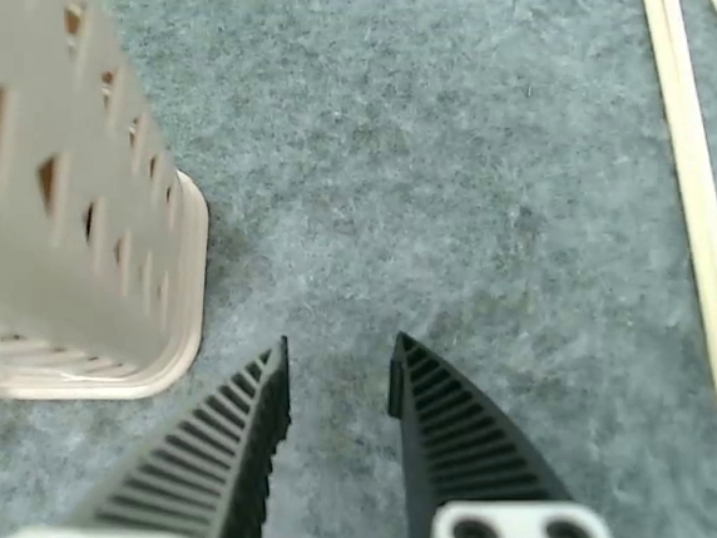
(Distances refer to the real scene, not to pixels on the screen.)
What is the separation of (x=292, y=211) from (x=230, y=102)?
0.04 meters

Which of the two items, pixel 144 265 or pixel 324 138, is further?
pixel 324 138

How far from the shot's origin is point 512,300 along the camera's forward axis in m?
0.17

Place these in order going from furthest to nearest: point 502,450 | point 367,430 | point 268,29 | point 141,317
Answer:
point 268,29 > point 367,430 > point 141,317 > point 502,450

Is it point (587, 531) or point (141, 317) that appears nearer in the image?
point (587, 531)

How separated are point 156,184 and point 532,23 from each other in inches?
5.51

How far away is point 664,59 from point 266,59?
134 millimetres

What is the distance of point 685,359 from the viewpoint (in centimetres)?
16.7

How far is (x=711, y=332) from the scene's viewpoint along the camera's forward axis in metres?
0.17

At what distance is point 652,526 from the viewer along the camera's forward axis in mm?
155

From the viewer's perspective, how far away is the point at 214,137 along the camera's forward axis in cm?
18.3

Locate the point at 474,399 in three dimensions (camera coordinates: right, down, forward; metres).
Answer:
(0.024, 0.027, 0.116)

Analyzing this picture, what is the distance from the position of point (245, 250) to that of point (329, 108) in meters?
0.06

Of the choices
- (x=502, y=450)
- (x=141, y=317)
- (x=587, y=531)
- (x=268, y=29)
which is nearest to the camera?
(x=587, y=531)

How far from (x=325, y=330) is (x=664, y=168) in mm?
120

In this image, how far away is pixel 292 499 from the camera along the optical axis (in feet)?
0.50

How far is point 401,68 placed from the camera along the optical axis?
192mm

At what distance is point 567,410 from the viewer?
163 millimetres

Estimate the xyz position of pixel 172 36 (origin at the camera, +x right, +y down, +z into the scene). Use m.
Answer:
(-0.063, -0.078, 0.192)

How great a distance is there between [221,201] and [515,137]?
9.7cm

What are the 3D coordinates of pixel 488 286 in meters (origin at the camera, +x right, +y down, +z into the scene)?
(0.039, 0.005, 0.172)

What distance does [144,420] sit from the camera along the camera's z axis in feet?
0.52
